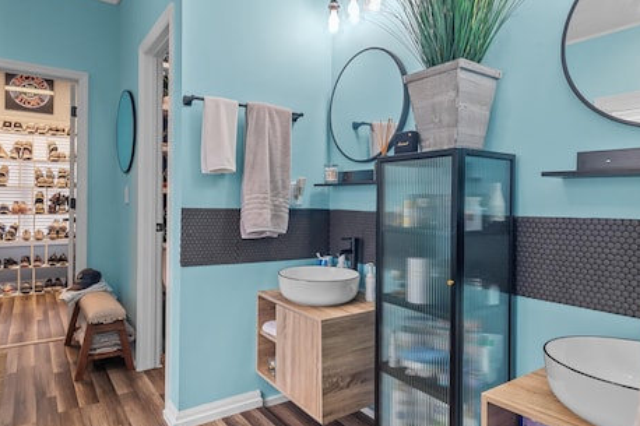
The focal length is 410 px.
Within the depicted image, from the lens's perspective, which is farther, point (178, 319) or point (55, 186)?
point (55, 186)

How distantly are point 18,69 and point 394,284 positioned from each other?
3320 mm

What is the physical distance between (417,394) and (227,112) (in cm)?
154

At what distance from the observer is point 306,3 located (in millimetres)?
2434

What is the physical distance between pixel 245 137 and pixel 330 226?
2.49ft

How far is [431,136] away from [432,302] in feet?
2.06

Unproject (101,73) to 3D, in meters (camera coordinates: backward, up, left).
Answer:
(-3.47, 1.22, 1.91)

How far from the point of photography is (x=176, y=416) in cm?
208

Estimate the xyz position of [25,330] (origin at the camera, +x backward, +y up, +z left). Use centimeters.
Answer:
(-353, -102, 258)

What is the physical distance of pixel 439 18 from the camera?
5.07 feet

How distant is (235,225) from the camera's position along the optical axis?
2.22m

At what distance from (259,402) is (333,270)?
850 millimetres

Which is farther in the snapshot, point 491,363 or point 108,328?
point 108,328

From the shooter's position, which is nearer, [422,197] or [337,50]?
[422,197]

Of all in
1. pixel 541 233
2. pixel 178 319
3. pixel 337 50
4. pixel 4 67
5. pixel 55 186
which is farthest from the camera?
pixel 55 186

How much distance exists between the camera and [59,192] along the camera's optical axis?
16.8 ft

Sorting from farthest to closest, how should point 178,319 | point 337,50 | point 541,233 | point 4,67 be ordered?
point 4,67
point 337,50
point 178,319
point 541,233

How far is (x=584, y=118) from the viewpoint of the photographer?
1.41 meters

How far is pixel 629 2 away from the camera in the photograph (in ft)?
4.27

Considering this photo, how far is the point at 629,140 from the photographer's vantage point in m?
1.31

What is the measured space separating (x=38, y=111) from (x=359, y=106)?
4.63m

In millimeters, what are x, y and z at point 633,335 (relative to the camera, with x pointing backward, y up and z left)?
(-1318, -369, -945)

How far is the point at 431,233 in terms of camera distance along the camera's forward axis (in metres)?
1.58
